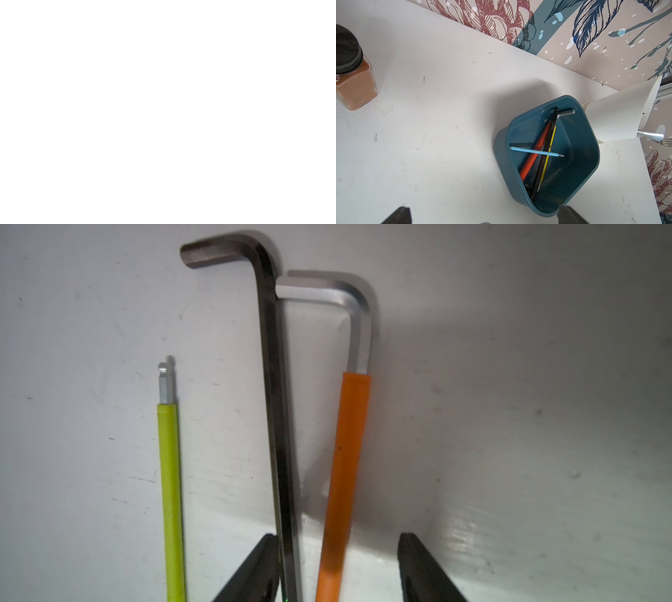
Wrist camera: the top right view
Along the approach vector, what's the offset from the TCP to the stored keys at pixel (534,152)? -> Approximately 21.2cm.
The stored keys at pixel (534,152) is on the left or the right of the end effector? -> Right.
